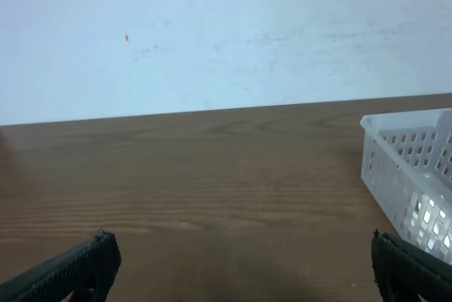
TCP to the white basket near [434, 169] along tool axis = 25.6 centimeters
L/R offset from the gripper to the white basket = 26.7 centimeters to the right
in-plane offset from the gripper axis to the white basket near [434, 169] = 26.7 centimeters to the right / 11.4 centimeters down
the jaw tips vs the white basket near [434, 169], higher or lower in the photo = lower
